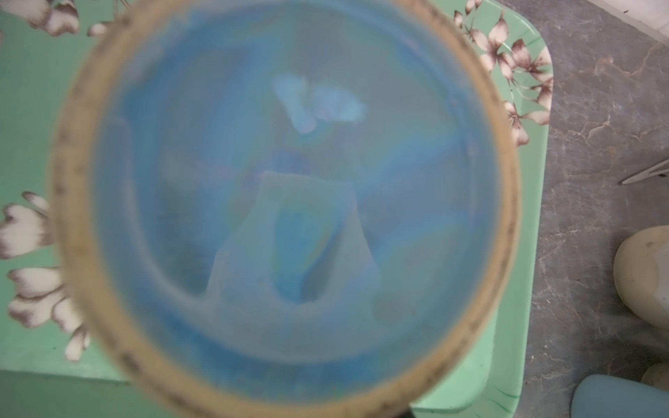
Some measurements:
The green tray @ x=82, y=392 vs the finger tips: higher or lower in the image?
lower
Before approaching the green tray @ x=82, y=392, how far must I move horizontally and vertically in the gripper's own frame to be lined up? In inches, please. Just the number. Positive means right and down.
[-5.2, 1.8]
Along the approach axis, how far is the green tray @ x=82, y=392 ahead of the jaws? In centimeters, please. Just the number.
0.7
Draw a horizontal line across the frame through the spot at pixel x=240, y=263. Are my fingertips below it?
yes
